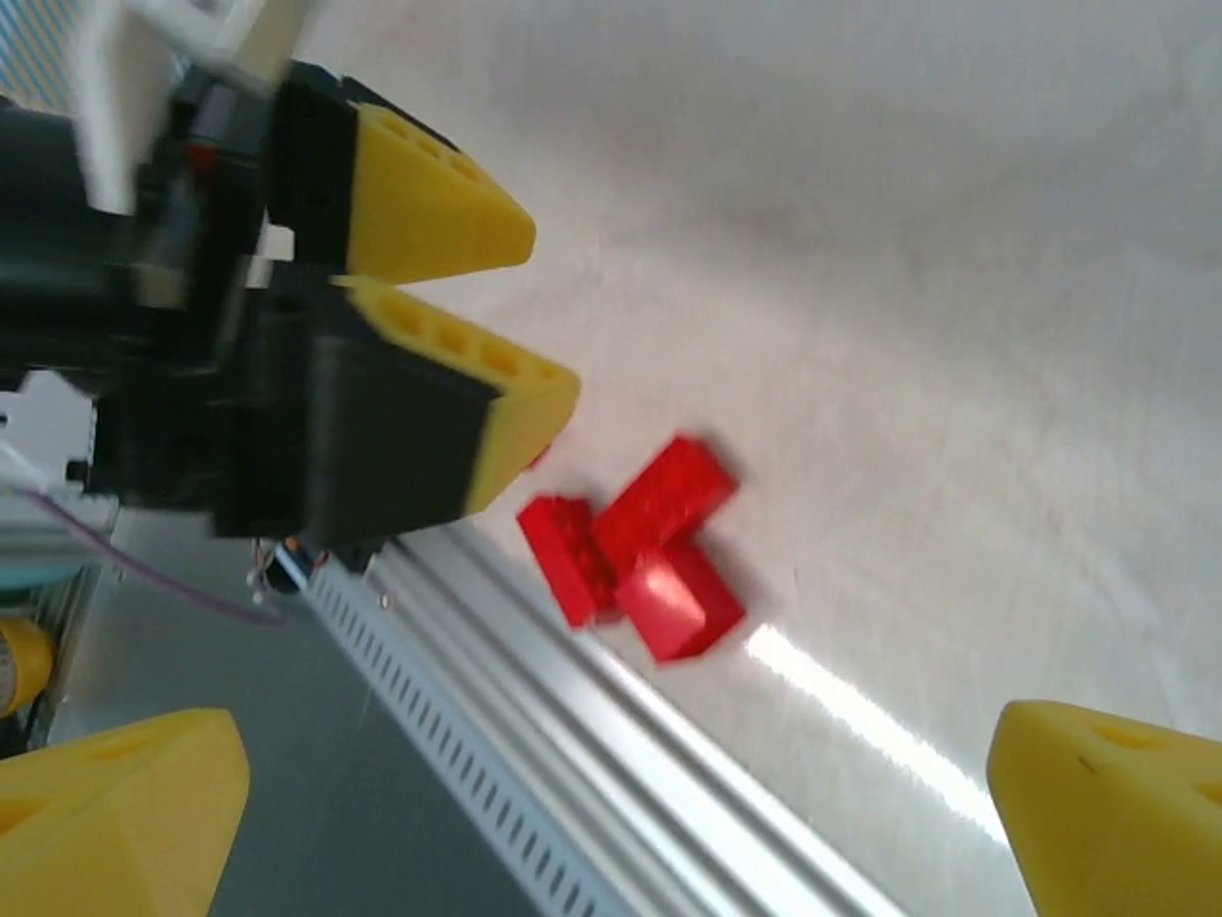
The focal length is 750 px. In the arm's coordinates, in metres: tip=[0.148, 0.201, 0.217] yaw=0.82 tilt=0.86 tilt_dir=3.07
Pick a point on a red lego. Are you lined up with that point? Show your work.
Red lego: pixel (676, 600)
Where the gripper would land, going straight down: (971, 643)
Gap right in the image ≈ -0.101 m
Gap up in the image ≈ 0.015 m
Image right, in the arm's axes = (cos(yaw), sin(yaw)) = (cos(0.82), sin(0.82)) = (0.682, 0.731)
Image up, in the arm's axes = (-sin(yaw), cos(yaw)) = (-0.731, 0.682)
Move = gap right × image right + gap up × image up = -0.101 × (0.682, 0.731) + 0.015 × (-0.731, 0.682) = (-0.080, -0.064) m
Target = tip + move = (0.148, 0.201) + (-0.080, -0.064) = (0.068, 0.137) m
Distance to move = √((-0.080)² + (-0.064)²) = 0.102 m
Lined up (within 0.02 m)? 0.102 ≥ 0.02, so no
